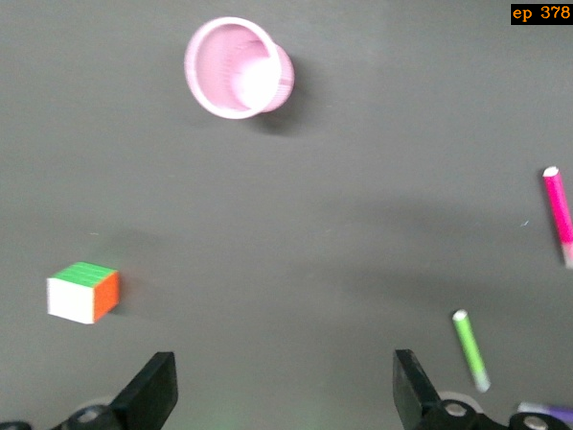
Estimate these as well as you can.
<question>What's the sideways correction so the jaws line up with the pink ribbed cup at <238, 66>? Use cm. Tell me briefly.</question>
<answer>It's 7.4 cm to the left.</answer>
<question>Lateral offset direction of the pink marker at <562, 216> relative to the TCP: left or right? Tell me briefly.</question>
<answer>That's right.</answer>
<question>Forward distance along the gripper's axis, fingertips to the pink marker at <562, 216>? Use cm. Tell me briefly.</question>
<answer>About 28.0 cm along the axis.</answer>
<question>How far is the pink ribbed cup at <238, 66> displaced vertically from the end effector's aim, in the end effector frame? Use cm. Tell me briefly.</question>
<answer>That's 23.5 cm up, gripper frame.</answer>
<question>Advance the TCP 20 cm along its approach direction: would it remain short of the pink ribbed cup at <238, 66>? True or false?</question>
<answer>true</answer>
